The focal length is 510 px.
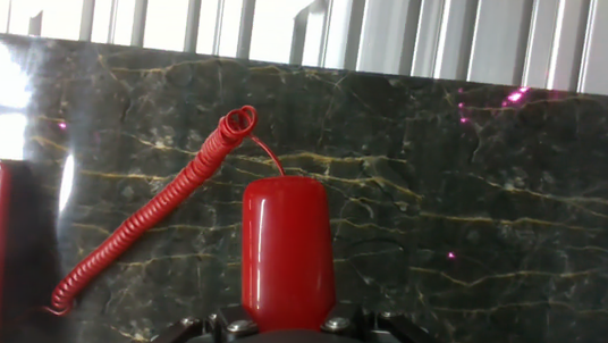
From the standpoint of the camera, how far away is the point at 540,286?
375mm

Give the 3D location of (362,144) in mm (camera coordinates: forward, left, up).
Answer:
(377, -43, 20)

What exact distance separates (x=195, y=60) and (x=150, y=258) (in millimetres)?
153

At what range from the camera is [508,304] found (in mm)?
376

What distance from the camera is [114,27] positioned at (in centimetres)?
38.4

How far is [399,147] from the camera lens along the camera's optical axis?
376 millimetres

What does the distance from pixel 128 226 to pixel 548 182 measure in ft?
1.01

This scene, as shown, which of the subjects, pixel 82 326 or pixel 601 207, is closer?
pixel 601 207

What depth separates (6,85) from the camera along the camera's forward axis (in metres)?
0.39

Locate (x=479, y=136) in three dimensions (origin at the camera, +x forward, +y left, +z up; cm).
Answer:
(37.3, -12.7, 2.5)

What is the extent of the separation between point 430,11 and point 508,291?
0.690ft

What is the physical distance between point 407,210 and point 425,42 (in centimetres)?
12.3

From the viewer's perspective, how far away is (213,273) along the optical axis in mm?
387

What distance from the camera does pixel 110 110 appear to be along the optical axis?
0.39 m

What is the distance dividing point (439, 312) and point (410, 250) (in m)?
0.05

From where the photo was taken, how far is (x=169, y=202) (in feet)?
1.24

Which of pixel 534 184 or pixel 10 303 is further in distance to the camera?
pixel 10 303

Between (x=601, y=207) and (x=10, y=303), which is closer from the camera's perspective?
(x=601, y=207)

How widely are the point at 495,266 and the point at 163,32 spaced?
299 millimetres

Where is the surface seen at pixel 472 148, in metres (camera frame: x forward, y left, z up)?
(0.373, -0.122, 0.017)

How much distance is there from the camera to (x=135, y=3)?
0.38 meters
